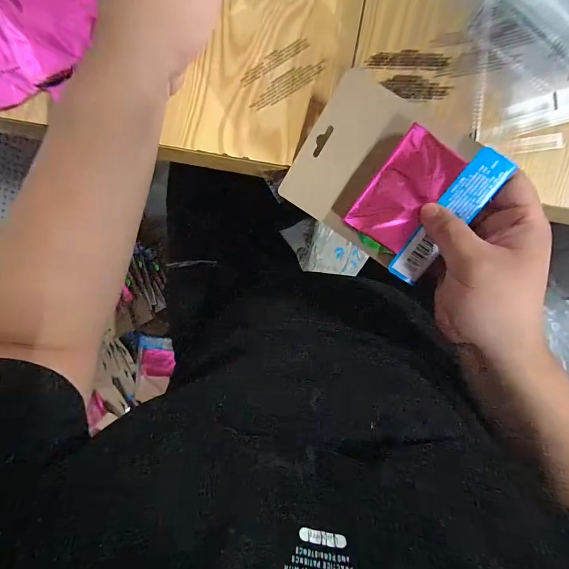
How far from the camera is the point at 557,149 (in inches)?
11.37

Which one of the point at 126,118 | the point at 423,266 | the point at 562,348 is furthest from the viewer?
the point at 562,348

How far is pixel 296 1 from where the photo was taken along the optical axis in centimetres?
30.6

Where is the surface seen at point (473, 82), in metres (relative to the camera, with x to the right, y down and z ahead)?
(0.162, -0.172, 0.292)

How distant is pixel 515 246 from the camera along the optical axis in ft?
0.769

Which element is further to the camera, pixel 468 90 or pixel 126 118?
pixel 468 90

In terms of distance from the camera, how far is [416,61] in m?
0.297

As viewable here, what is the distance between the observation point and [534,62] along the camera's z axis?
0.287m

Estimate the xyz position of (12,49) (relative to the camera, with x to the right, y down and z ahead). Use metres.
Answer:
(-0.251, -0.215, 0.315)

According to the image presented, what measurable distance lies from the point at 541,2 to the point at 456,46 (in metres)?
0.070

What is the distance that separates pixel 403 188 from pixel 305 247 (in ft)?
2.497

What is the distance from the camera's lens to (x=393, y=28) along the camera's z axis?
11.74 inches

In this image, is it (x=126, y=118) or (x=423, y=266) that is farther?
(x=423, y=266)

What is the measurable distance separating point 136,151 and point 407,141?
0.208 meters

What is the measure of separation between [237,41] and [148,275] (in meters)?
0.527

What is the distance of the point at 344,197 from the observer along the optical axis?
0.977 feet

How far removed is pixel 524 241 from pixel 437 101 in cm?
14.5

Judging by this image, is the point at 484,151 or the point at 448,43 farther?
the point at 448,43

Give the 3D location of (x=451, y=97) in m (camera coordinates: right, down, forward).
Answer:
(0.144, -0.161, 0.293)

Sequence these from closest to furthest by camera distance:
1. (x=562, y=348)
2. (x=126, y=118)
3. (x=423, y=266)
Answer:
1. (x=126, y=118)
2. (x=423, y=266)
3. (x=562, y=348)

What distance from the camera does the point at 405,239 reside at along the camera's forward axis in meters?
0.281

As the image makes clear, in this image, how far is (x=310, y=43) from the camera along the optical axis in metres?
0.305

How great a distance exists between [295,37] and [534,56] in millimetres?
202
